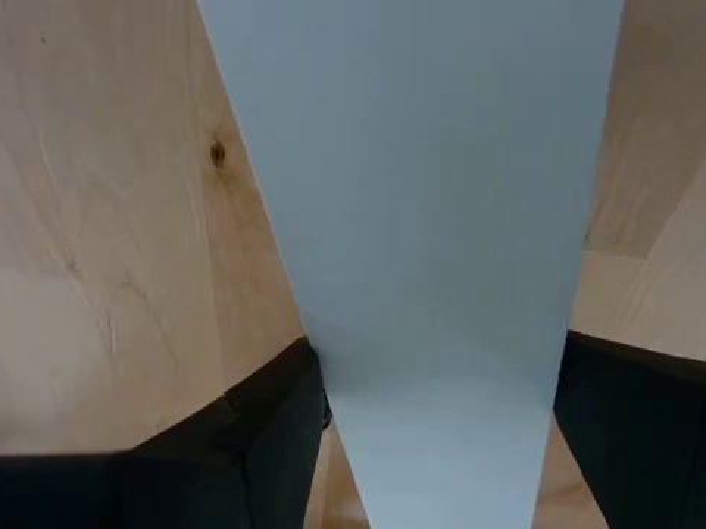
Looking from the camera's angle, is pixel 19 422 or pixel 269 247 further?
pixel 19 422

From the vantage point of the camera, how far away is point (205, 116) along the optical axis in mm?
113

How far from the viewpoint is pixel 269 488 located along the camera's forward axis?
0.203 feet

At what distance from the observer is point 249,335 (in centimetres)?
15.9

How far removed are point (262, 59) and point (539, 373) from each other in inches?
2.77

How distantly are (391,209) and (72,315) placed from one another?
0.13 m

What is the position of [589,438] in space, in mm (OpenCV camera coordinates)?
(42, 31, 80)

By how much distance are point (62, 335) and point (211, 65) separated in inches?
4.47

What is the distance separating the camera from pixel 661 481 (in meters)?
0.06

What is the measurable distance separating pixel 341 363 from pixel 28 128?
95 mm

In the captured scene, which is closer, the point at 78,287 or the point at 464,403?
the point at 464,403

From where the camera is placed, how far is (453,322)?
0.271 feet

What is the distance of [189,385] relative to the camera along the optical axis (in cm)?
18.0

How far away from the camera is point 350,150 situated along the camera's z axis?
0.219 feet

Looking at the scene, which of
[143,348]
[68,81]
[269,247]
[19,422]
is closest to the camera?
[68,81]

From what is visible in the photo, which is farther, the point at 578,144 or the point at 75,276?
the point at 75,276

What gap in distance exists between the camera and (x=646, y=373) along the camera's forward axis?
64 millimetres

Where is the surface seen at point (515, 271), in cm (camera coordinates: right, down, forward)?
(2.6, 0.1, 7.4)

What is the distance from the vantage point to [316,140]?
67 mm

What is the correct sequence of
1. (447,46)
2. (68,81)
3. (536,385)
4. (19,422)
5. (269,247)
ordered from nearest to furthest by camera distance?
(447,46) < (536,385) < (68,81) < (269,247) < (19,422)

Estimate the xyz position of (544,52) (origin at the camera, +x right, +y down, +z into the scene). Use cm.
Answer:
(2.3, -2.5, 5.5)

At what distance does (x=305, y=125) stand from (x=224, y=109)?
0.05 meters

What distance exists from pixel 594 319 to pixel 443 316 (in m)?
0.08
